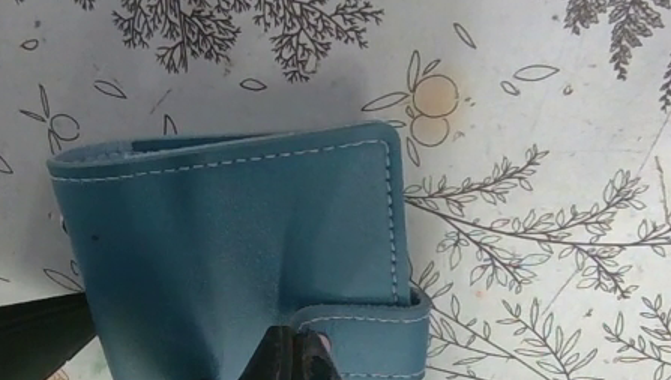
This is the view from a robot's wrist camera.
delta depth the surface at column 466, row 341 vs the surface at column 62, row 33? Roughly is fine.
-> 3 centimetres
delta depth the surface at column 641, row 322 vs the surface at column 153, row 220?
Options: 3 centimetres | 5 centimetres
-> 3 centimetres
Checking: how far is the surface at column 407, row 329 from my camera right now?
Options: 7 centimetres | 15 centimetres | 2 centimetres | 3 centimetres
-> 15 centimetres
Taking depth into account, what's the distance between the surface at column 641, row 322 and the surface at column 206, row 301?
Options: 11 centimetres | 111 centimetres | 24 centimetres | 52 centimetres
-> 11 centimetres
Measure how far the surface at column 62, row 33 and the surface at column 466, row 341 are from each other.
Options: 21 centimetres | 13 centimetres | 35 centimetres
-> 13 centimetres
